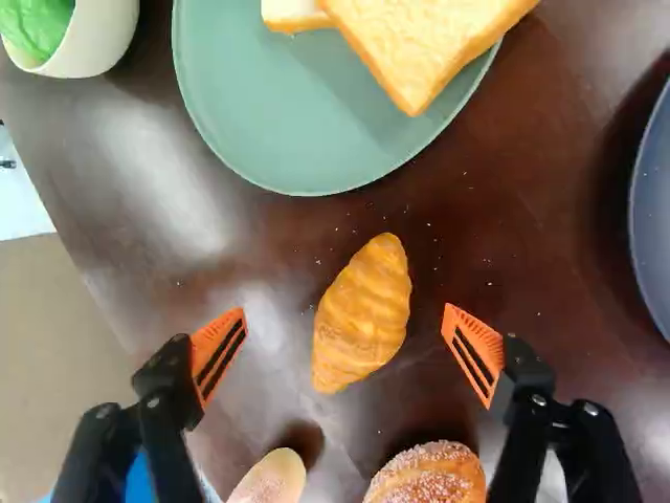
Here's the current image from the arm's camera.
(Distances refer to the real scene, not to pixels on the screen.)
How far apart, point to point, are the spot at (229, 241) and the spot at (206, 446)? The estimated distance from the spot at (206, 446) to the spot at (229, 241) is 278mm.
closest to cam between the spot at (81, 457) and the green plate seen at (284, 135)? Comparing the spot at (81, 457) and the green plate seen at (284, 135), the smaller distance from the camera belongs to the spot at (81, 457).
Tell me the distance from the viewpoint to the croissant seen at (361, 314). Along the camera's viewing axis, the croissant seen at (361, 314) is 170mm out.
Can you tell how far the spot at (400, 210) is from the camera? Relative to the camera, the spot at (400, 210) sits at a depth of 191mm.
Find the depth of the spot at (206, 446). Relative to the camera, the spot at (206, 446) sits at a depth of 320mm.
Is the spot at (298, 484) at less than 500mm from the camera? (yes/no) Yes.
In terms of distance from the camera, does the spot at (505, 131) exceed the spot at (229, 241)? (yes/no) No.
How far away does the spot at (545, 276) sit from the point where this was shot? From the look of it, the spot at (545, 276) is 168mm from the camera.
